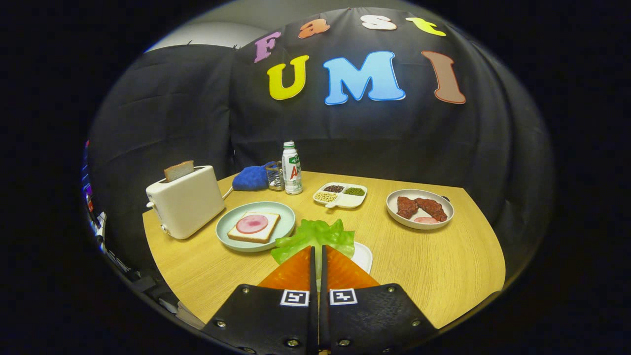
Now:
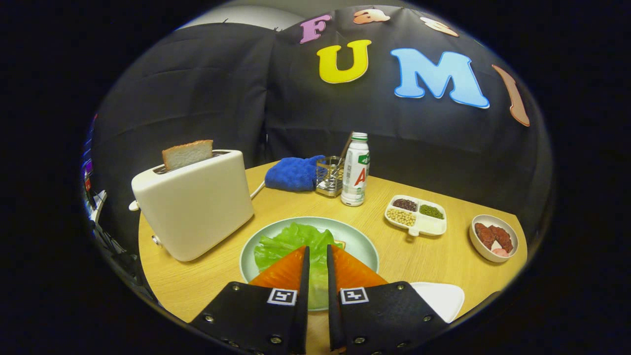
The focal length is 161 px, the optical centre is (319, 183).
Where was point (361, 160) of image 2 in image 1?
[291, 161]
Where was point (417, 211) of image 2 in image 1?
[341, 192]
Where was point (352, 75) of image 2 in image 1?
[293, 91]
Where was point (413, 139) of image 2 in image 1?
[342, 138]
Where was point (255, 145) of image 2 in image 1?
[225, 159]
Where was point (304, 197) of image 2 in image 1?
[260, 193]
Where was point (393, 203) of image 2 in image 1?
[324, 189]
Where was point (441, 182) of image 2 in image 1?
[373, 169]
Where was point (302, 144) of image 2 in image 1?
[261, 153]
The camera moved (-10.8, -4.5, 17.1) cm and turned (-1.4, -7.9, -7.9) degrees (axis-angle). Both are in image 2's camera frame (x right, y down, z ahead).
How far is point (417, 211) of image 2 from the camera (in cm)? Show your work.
In image 1: (341, 192)
Lens distortion: too large to triangulate
Estimated depth ≈ 35.5 cm
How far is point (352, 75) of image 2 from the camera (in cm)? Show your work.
In image 1: (293, 91)
Lens distortion: too large to triangulate
Estimated depth ≈ 53.0 cm
